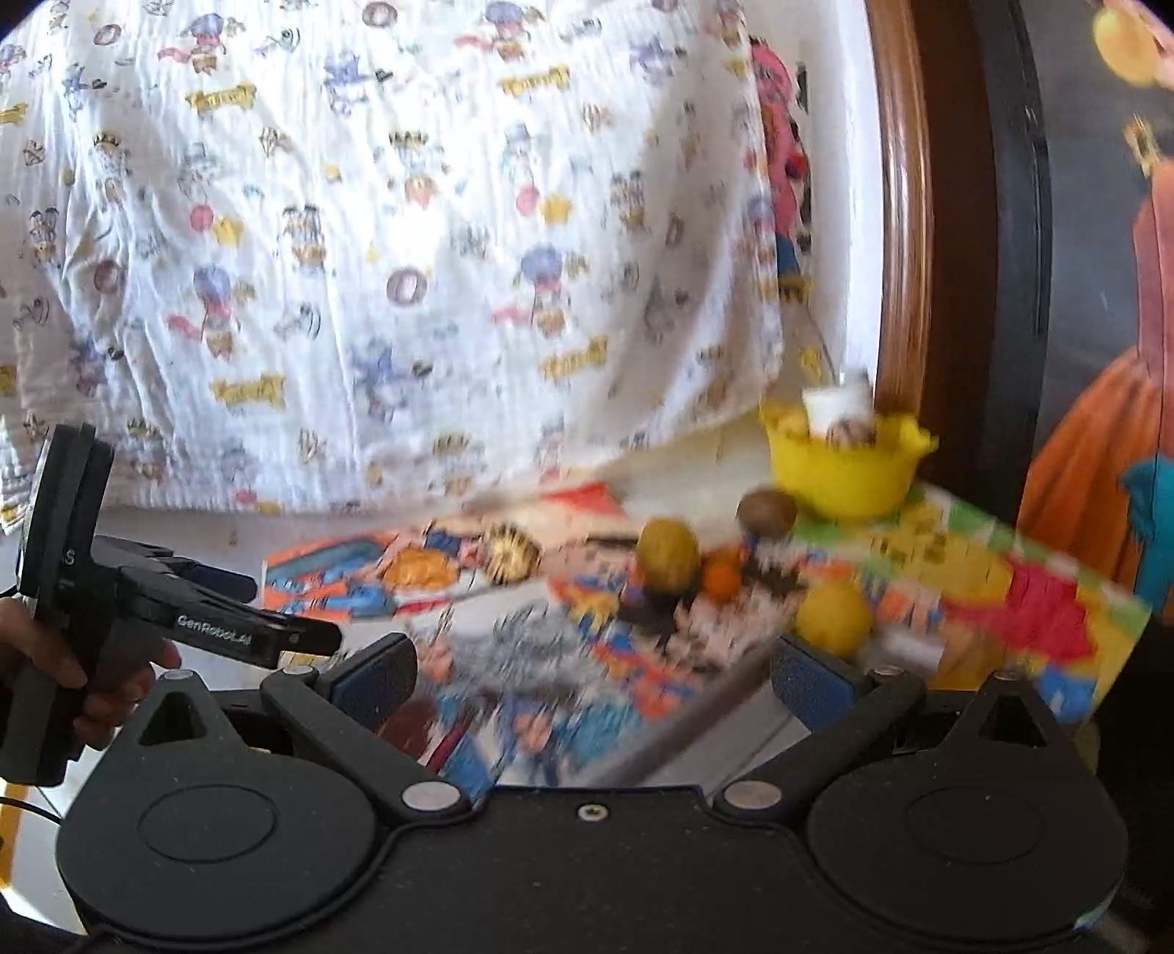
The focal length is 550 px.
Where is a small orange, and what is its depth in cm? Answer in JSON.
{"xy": [719, 574], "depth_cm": 43.8}
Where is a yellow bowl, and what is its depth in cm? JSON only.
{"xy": [833, 481], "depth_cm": 53.3}
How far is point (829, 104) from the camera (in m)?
0.56
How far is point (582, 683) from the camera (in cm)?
34.4
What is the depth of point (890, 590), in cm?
42.4
